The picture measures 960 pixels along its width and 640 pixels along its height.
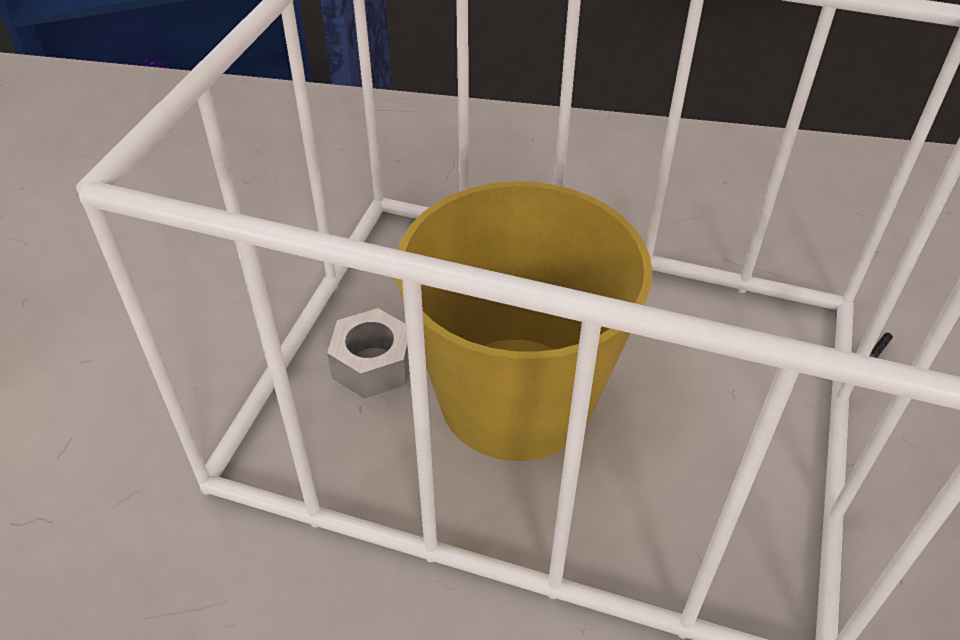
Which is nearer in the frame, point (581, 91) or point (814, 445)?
point (814, 445)

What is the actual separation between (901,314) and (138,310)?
0.33 meters

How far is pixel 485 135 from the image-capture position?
1.647 ft

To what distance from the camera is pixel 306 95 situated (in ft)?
1.12

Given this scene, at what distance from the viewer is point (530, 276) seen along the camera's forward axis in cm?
37.1

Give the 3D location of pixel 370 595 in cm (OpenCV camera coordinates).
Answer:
(-3.9, 9.7, 31.4)

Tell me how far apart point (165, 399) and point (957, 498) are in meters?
0.24

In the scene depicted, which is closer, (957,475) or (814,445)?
(957,475)

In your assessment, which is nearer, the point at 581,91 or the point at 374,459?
the point at 374,459

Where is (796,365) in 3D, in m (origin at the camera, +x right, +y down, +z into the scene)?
(0.070, 0.010, 0.196)

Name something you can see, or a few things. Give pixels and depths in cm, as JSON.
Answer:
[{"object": "nut", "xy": [367, 337], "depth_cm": 38.7}]

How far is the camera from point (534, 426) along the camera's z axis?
327 millimetres

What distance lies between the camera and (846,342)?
385mm

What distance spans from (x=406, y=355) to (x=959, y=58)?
0.769ft

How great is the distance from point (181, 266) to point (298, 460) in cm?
16.9

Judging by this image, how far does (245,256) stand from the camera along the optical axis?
0.23 metres

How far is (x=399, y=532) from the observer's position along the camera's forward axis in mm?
322

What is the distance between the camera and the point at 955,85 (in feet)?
7.23
